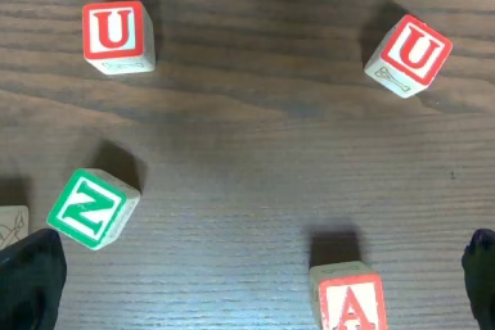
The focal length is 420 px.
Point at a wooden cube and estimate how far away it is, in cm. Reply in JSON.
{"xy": [347, 285], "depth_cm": 19.6}
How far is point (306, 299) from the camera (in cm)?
22.3
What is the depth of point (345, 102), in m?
0.241
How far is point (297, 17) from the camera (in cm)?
24.8
